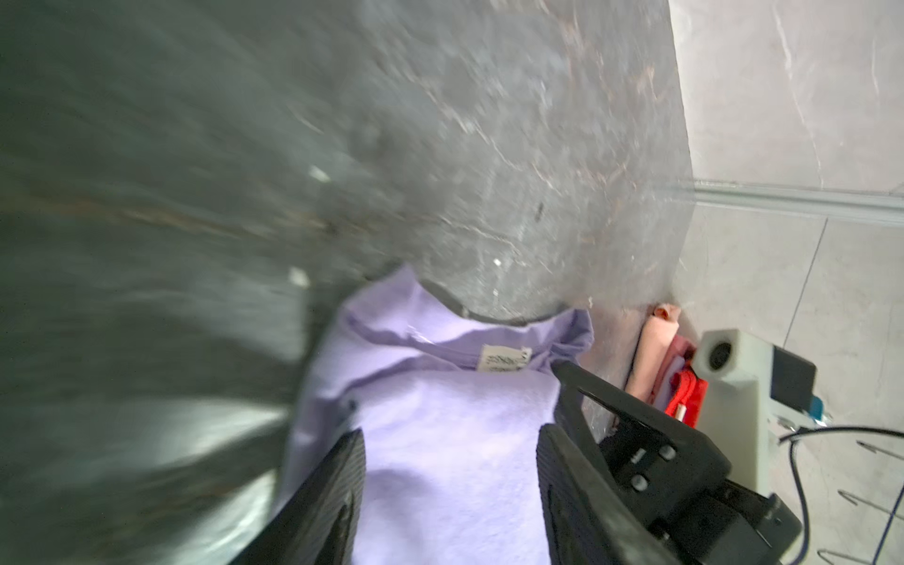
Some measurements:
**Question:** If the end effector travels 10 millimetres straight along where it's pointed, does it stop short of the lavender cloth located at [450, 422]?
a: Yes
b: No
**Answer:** a

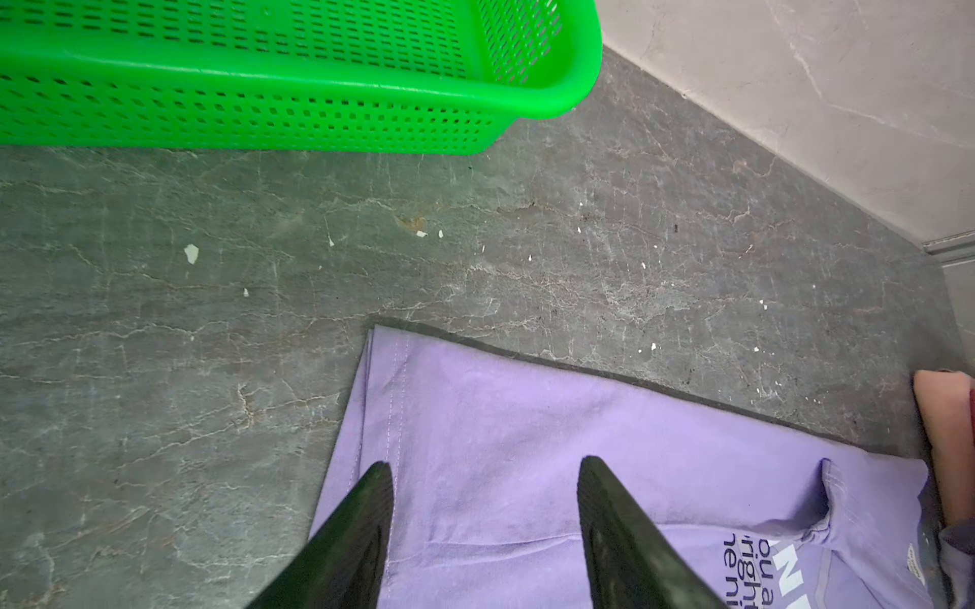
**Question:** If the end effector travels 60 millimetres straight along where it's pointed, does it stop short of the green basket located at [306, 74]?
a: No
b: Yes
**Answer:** b

